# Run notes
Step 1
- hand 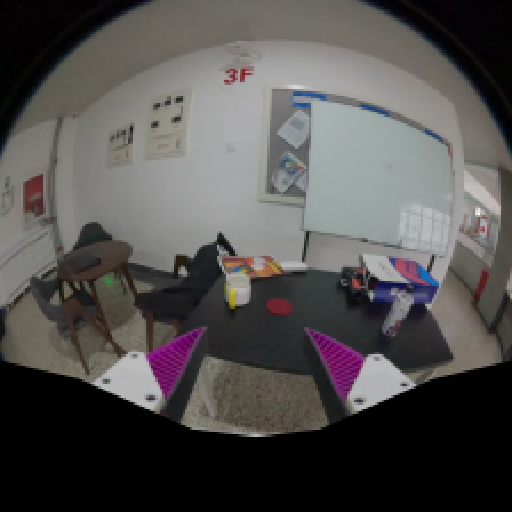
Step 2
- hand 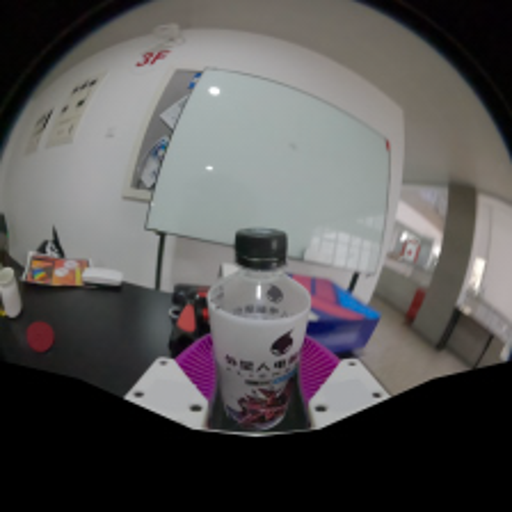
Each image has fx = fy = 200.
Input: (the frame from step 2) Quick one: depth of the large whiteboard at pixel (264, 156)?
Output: 0.80 m
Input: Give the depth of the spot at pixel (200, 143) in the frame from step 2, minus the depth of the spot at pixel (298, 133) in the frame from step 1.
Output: -0.61 m
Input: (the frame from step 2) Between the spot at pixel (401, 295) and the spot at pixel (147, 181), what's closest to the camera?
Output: The spot at pixel (147, 181)
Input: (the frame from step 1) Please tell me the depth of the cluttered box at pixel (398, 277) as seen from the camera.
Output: 0.73 m
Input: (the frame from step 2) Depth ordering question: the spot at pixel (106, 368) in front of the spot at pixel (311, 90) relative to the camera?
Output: Yep
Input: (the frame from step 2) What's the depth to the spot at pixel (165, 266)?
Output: 1.20 m
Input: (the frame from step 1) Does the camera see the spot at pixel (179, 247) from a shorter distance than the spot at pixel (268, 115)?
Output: Nope
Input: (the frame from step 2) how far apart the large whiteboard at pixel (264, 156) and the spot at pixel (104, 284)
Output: 0.78 m
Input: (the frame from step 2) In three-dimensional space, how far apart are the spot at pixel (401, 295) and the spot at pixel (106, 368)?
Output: 4.99 m
